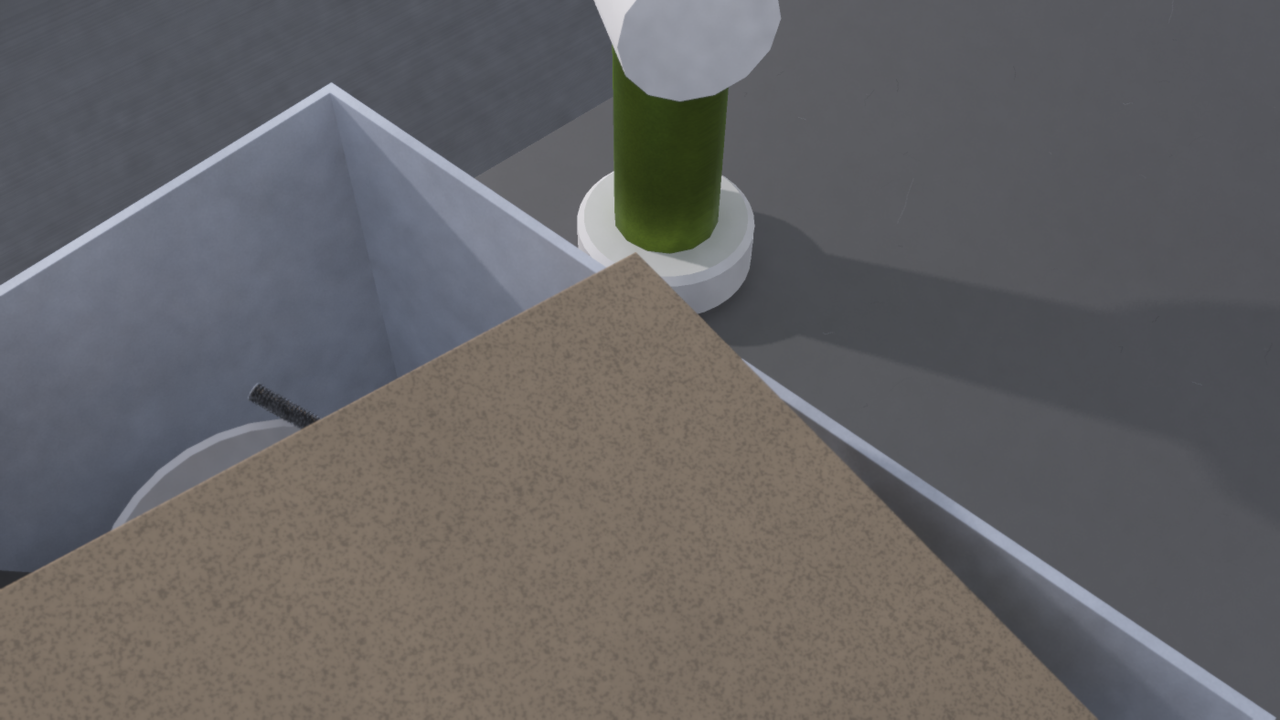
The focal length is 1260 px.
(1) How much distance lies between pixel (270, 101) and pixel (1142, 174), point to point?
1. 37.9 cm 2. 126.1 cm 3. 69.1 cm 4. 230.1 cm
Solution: 3
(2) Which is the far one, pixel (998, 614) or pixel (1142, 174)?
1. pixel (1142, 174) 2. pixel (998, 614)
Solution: 1
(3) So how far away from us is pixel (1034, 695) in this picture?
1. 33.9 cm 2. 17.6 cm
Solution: 1
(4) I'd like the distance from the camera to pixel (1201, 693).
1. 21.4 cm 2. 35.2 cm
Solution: 2
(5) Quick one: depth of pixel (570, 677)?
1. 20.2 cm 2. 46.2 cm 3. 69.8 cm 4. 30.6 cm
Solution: 4
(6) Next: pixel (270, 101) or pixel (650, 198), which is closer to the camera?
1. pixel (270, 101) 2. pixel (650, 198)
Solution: 2
